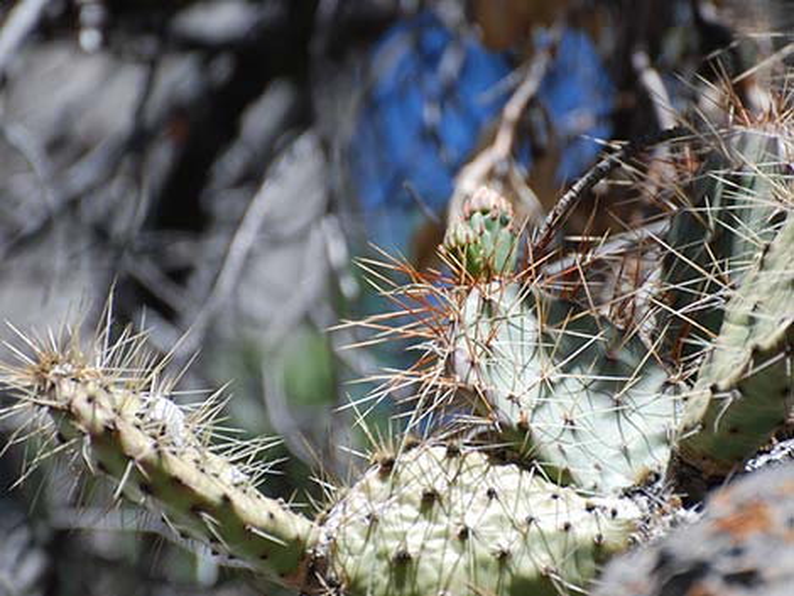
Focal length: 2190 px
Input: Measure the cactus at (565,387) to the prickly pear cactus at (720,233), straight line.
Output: Just about 6.8 centimeters.
